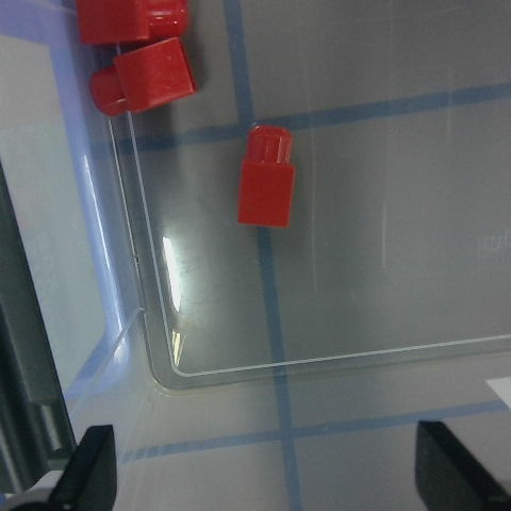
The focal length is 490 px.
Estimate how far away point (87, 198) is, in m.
0.280
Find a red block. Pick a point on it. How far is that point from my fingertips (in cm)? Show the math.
Where the fingertips would meet: at (262, 434), depth ≈ 16.0 cm
Red block: at (267, 176), depth ≈ 28.8 cm
Forward = object depth − fingertip depth = 28.8 − 16.0 = 12.8 cm
Right of the fingertips ≈ 1.3 cm
Down from the fingertips ≈ -10.5 cm
Total distance = √(forward² + right² + down²) = √(12.8² + 1.3² + (-10.5)²) = 16.6 cm
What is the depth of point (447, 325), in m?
0.362
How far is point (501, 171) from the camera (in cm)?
32.7
